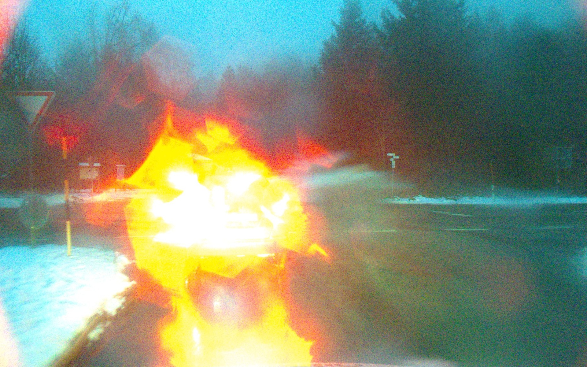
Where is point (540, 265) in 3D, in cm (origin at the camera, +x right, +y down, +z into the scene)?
(430, 142, 875)

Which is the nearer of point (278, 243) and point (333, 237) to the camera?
point (278, 243)

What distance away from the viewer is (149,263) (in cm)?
804

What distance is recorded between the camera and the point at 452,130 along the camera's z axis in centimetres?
4330

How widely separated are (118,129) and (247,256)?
3688cm

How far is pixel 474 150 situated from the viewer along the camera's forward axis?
146 feet

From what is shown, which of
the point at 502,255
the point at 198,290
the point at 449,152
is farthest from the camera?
the point at 449,152

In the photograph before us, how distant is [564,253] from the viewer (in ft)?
32.9

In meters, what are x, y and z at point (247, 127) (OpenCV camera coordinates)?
(-0.80, -0.79, 7.78)

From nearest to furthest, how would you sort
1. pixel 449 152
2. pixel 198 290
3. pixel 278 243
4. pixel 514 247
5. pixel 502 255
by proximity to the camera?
pixel 198 290 → pixel 278 243 → pixel 502 255 → pixel 514 247 → pixel 449 152

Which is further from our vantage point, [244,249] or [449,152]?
[449,152]

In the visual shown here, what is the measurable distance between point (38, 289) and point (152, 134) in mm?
46434

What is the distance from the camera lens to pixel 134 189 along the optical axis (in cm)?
5094

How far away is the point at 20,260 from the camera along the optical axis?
7.79m

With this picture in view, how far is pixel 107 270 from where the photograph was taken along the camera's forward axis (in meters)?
7.28

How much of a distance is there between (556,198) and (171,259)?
28.7 m

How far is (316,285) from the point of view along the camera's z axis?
7.01m

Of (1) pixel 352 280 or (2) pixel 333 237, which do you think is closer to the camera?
(1) pixel 352 280

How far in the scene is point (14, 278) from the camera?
20.7ft

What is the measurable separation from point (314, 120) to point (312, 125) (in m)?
0.85

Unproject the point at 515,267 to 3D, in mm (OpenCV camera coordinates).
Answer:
(3765, 1431, 8566)

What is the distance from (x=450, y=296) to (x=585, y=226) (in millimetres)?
11255

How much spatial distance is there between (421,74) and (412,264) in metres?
39.1
